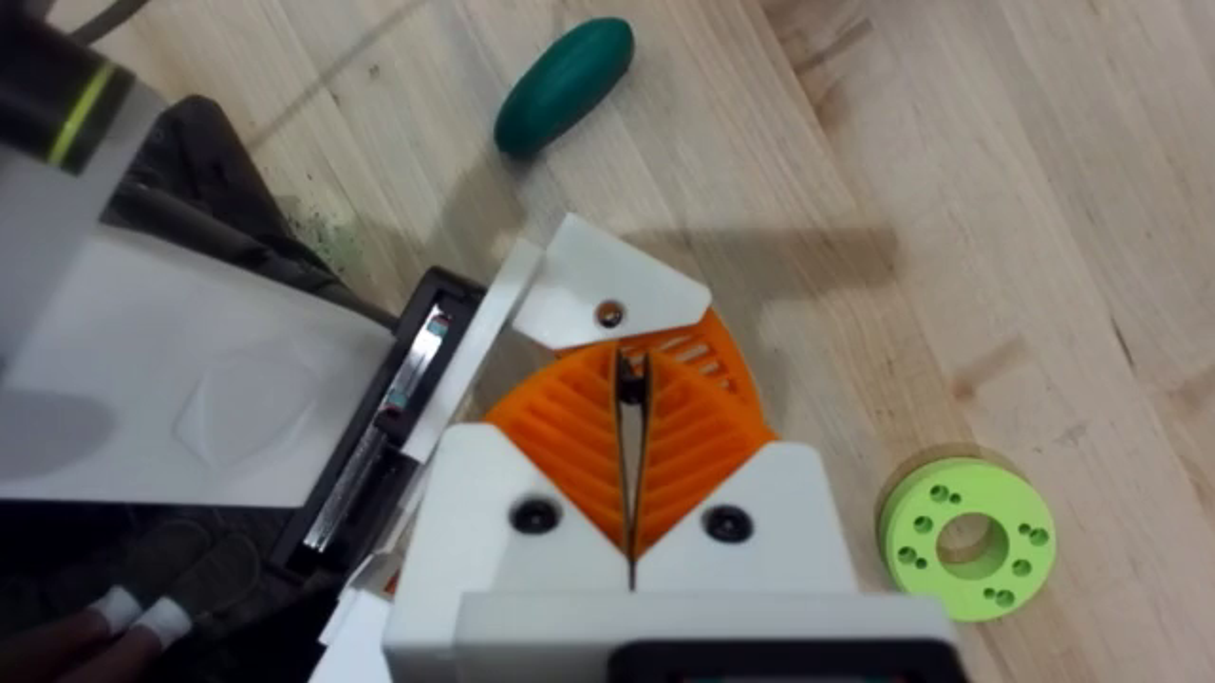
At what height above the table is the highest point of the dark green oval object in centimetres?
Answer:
It reaches 3.6 cm.
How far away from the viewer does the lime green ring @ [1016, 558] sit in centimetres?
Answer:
Roughly 35.8 cm from the viewpoint.
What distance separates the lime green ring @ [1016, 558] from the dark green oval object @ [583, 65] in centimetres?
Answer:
Looks like 33.1 cm.
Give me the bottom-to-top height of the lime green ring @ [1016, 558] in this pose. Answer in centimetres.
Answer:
It's 1.9 cm tall.
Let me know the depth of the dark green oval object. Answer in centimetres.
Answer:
32.6 cm.
